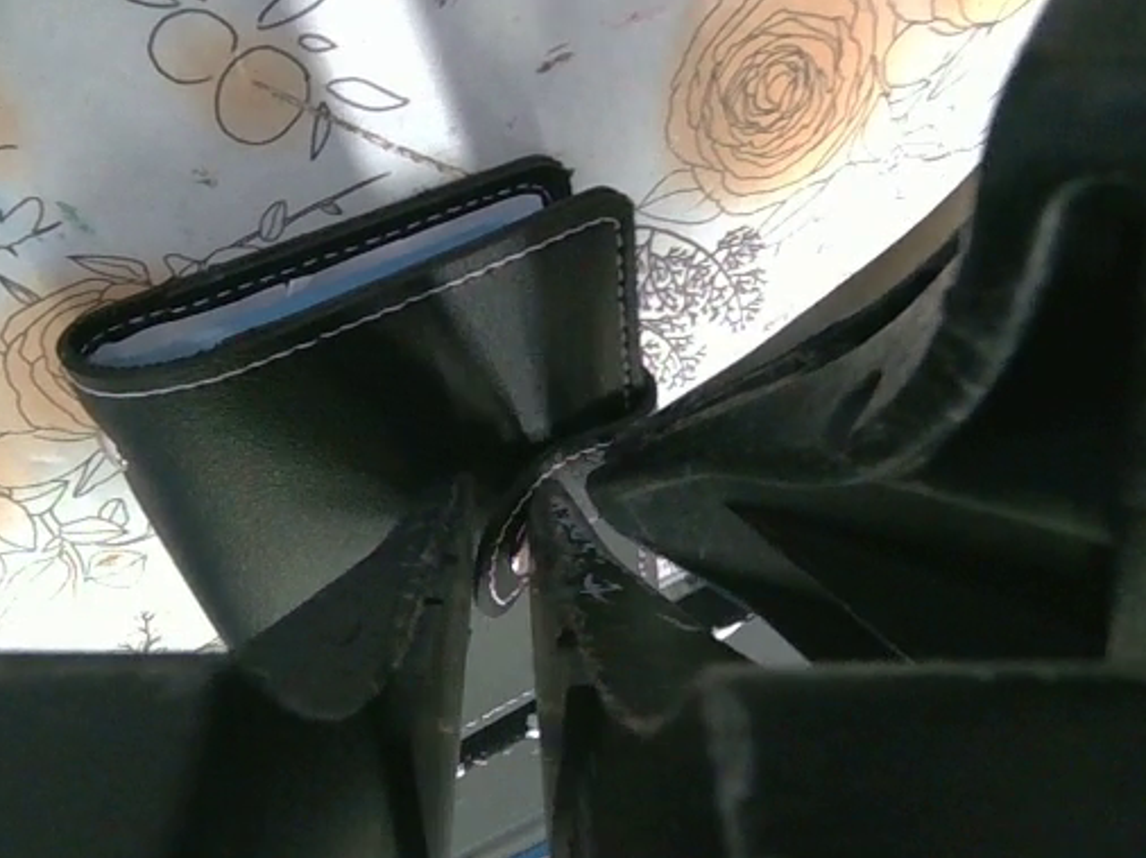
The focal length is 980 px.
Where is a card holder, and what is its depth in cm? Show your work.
Location: (404, 352)
Edge pixels: (135, 492), (635, 317)
Size in the image = sqrt((635 - 135)**2 + (492 - 317)**2) = 530 px
True size ~ 7.5 cm
Distance = focal length * true size / size in the image = 980 * 7.5 / 530 = 13.9 cm
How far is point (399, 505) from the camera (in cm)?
14.7
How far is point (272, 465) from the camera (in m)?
0.133
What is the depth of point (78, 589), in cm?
15.7
